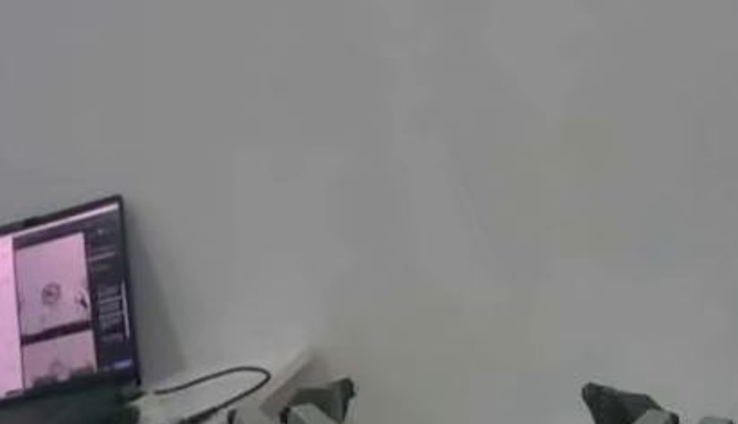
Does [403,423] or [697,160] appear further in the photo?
[403,423]

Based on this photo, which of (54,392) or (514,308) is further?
(54,392)

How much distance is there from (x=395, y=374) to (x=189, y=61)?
1.606 ft

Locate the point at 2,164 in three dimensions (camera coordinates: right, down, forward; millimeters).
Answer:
(-523, -66, 929)

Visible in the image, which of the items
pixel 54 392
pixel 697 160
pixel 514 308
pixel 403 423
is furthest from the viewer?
pixel 54 392

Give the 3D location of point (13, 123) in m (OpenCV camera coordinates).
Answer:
(-0.502, -0.125, 0.921)

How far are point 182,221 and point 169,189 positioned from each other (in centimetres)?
4.7

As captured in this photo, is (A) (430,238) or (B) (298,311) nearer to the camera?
(A) (430,238)

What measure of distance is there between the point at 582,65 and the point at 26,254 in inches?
30.85

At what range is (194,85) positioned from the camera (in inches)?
32.44

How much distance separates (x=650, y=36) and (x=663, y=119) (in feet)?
0.304

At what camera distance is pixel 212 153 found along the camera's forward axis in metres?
0.818

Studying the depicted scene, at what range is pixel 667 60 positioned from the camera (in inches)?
24.71

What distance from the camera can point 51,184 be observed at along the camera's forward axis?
0.903 meters

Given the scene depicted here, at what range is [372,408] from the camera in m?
0.755

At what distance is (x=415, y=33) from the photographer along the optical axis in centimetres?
72.3

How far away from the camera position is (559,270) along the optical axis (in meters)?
0.672

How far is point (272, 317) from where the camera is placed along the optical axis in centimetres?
79.5

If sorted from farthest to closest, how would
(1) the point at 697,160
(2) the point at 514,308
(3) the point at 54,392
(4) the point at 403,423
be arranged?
1. (3) the point at 54,392
2. (4) the point at 403,423
3. (2) the point at 514,308
4. (1) the point at 697,160

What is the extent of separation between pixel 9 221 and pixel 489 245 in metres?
0.702

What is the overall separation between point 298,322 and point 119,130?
1.194 ft

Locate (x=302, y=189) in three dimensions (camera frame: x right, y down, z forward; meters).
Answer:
(-0.082, -0.028, 0.776)

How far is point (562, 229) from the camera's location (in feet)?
2.197
